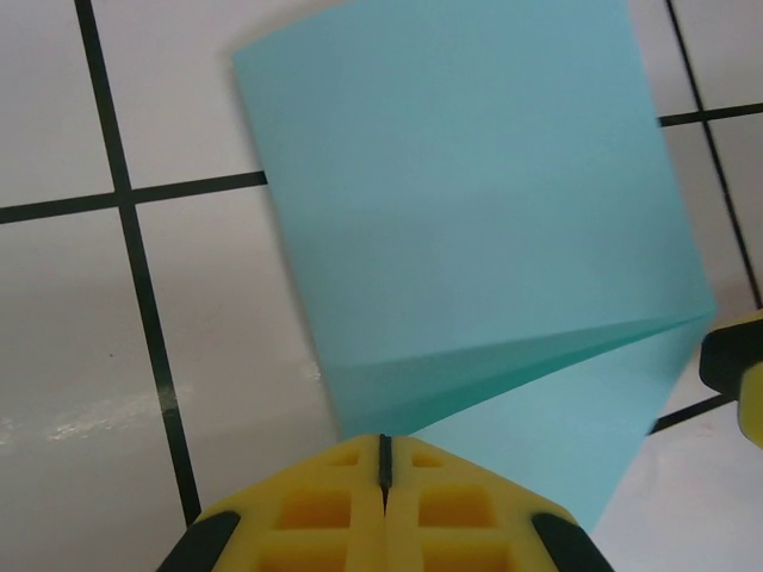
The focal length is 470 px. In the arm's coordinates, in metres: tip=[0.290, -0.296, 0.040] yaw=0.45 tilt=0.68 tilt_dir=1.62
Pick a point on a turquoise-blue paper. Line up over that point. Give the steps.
Turquoise-blue paper: at (485, 231)
Where the gripper would land: (347, 436)
Error right in the picture ≈ 0.043 m
Error up in the picture ≈ 0.059 m
Picture right, in the arm's axes = (cos(yaw), sin(yaw)) = (cos(0.45), sin(0.45)) = (0.900, 0.435)
Picture up, in the arm's axes = (-sin(yaw), cos(yaw)) = (-0.435, 0.900)
Move = error right × picture right + error up × picture up = 0.043 × (0.900, 0.435) + 0.059 × (-0.435, 0.900) = (0.013, 0.072) m
Goal = tip + move = (0.290, -0.296) + (0.013, 0.072) = (0.303, -0.224) m
Distance to move = √(0.013² + 0.072²) = 0.073 m
Lined up before the move (within 0.02 m)? 0.073 ≥ 0.02, so no
